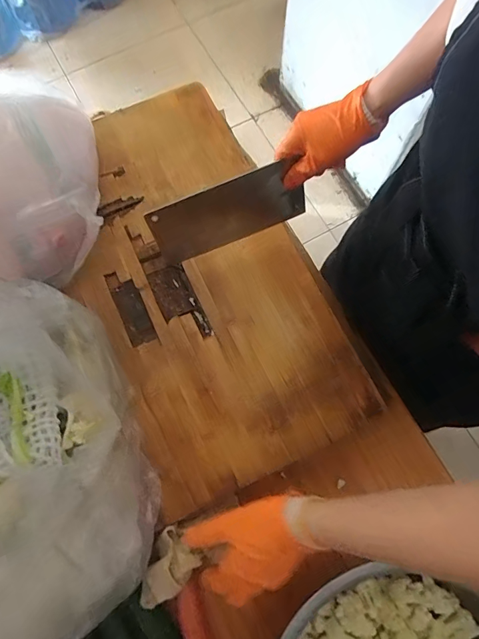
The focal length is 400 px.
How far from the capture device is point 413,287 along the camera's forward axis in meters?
0.458

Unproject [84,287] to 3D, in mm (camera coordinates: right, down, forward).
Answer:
(-247, -51, 635)

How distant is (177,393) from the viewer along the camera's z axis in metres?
0.579

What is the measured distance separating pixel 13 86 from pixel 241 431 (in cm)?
200.3

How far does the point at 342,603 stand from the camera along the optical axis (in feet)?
1.685

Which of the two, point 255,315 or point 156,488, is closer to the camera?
point 156,488

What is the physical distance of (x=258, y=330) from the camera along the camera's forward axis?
60.7 centimetres

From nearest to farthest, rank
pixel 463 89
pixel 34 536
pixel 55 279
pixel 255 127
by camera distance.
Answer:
pixel 463 89 → pixel 34 536 → pixel 55 279 → pixel 255 127

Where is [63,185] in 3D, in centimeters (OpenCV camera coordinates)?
(-23.3, -17.8, 52.8)

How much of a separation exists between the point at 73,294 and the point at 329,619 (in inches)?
23.07

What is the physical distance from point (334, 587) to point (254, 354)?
0.310 metres

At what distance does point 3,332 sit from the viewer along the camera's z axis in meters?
0.477

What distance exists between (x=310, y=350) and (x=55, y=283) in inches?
15.58

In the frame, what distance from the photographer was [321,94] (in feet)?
5.280

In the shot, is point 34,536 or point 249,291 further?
point 249,291

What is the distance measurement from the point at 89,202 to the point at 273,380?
368 mm

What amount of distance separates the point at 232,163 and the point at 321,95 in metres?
1.166

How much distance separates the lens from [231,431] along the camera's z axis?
57.2 centimetres

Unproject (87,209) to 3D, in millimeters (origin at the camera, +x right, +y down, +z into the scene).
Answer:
(-212, -154, 556)

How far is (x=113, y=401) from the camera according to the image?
0.481 metres

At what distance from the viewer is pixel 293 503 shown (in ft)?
1.451

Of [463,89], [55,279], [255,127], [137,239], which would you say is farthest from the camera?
[255,127]

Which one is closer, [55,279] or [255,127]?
[55,279]
